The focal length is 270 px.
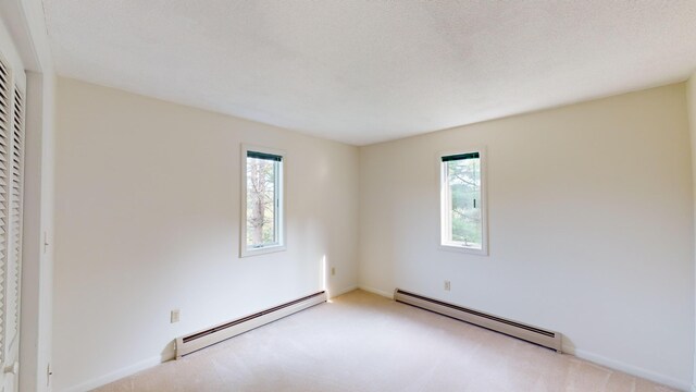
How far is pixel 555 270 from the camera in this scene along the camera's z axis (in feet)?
8.71

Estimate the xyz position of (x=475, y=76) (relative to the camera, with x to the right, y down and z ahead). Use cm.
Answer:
(94, -88, 201)

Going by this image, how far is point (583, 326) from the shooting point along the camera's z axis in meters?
2.49

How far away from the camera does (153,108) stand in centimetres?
242

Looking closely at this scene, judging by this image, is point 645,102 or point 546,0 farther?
point 645,102

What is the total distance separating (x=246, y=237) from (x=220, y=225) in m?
0.34

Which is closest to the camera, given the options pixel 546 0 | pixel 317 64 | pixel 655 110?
pixel 546 0

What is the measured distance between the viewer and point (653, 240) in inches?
86.5

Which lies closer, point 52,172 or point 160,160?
point 52,172

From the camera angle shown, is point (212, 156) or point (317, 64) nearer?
point (317, 64)

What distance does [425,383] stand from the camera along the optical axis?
214 centimetres

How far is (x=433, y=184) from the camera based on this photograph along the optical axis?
359 cm

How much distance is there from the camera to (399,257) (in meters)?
3.93

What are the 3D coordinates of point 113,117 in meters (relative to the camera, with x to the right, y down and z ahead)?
(-1.90, -0.64, 2.21)

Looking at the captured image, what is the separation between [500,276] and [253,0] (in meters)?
3.28

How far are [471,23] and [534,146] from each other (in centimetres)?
194

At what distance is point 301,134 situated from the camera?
12.1 feet

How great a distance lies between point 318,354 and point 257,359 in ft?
1.79

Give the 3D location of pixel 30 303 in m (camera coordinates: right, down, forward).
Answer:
(-1.68, 0.57, 1.44)

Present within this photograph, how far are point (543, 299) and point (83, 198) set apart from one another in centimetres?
414

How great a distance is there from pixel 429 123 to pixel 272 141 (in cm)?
189

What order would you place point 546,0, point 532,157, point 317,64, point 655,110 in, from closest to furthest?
point 546,0, point 317,64, point 655,110, point 532,157

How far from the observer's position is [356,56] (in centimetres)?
172
